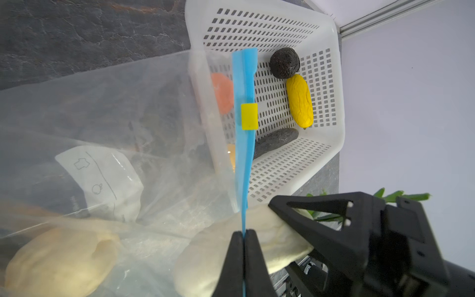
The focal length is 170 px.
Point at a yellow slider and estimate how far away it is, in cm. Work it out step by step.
Position in the image: (249, 116)
Endpoints: (249, 103), (250, 129)
Apparent size = √((250 - 249)² + (129 - 103)²) = 26 px
True size ≈ 1.2 cm
Distance from the camera = focal length · true size / apparent size = 170 · 1.2 / 26 = 7.8 cm
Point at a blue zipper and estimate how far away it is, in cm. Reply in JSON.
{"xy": [244, 154], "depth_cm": 9.3}
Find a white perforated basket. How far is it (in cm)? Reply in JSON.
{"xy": [331, 108], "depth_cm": 39.8}
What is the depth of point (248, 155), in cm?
9.2
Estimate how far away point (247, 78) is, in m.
0.080
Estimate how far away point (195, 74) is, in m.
0.165
